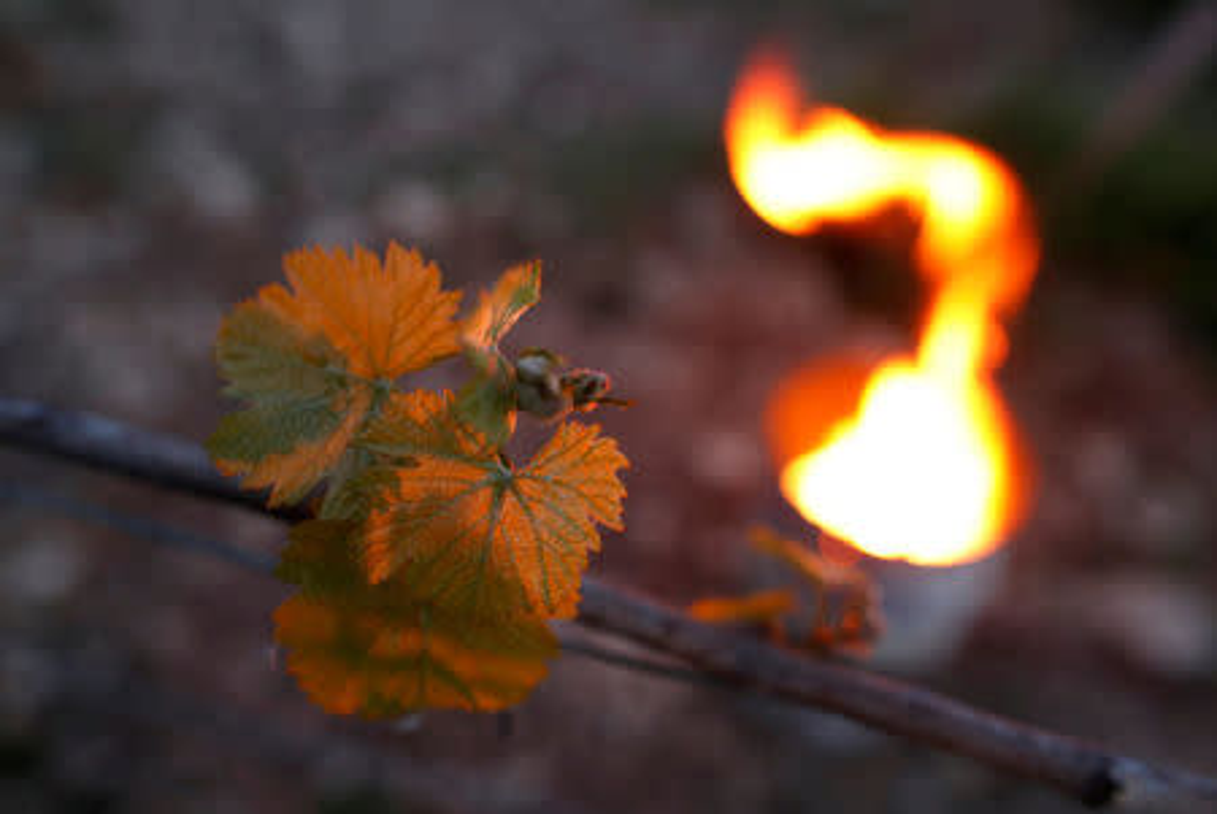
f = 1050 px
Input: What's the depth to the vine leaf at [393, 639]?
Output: 18.2 centimeters
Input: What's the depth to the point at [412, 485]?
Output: 17.0 centimeters
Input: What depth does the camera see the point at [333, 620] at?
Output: 18.0 centimeters
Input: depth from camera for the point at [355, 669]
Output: 18.3 centimeters
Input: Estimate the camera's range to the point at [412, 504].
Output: 17.1 centimeters
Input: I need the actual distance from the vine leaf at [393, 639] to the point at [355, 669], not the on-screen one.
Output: 0.9 centimeters
